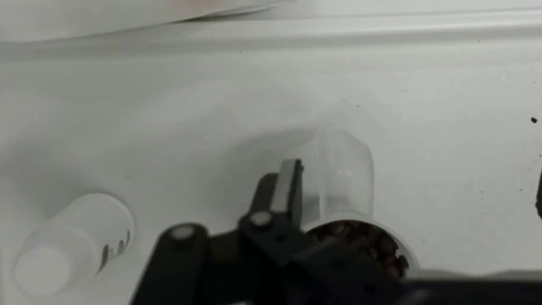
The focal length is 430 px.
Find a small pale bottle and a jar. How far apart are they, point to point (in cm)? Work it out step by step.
Small pale bottle: at (77, 245), depth: about 22.0 cm
Jar: at (372, 245), depth: about 22.7 cm
Difference in the image plane: about 15.1 cm
Depth difference = 22.7 - 22.0 = 0.7 cm
Distance = sqrt(difference in the image plane^2 + depth difference^2) = sqrt(15.1^2 + 0.7^2) = 15.1 cm
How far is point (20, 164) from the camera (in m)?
0.273
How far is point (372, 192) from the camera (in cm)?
29.7
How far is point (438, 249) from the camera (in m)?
0.303
